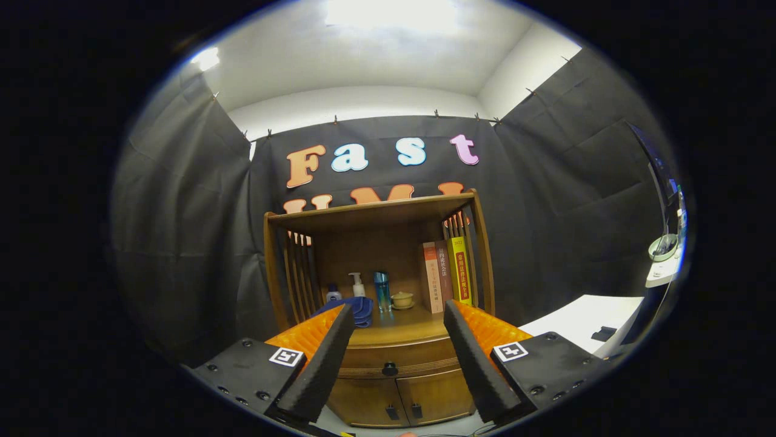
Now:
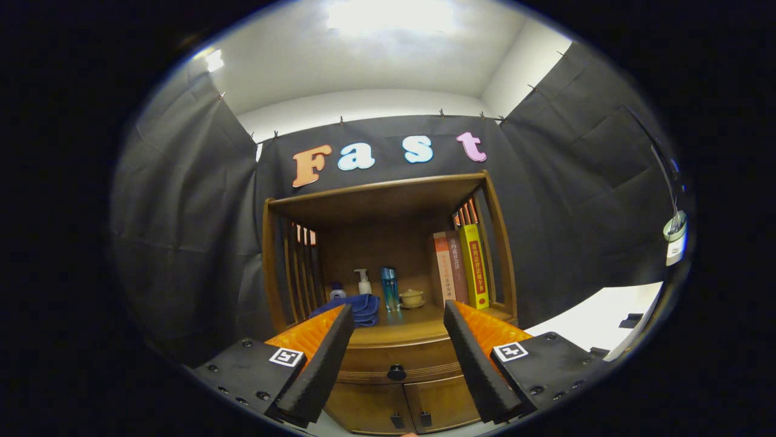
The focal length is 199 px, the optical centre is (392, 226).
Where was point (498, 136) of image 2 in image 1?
[492, 138]
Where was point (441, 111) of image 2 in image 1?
[436, 112]
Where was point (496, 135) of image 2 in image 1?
[490, 137]
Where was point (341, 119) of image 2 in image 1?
[335, 118]
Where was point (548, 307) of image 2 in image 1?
[534, 307]
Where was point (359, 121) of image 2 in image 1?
[354, 121]
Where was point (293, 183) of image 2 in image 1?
[287, 184]
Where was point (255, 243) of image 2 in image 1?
[251, 243]
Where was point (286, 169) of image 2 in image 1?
[280, 168]
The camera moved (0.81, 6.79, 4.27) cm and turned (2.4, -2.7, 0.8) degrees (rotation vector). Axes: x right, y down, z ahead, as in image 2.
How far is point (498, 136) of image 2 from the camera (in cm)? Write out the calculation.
In image 1: (492, 138)
Lens distortion: too large to triangulate
Estimated depth ≈ 149.9 cm
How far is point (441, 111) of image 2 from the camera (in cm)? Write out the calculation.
In image 1: (436, 112)
Lens distortion: too large to triangulate
Estimated depth ≈ 159.8 cm
